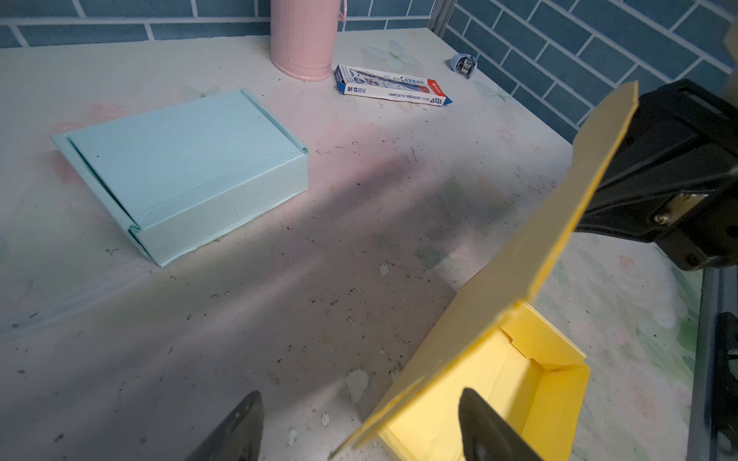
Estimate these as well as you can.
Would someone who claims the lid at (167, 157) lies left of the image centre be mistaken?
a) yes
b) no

b)

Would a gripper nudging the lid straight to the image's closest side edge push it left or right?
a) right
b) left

b)

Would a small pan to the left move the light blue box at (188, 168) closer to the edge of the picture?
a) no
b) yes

a)

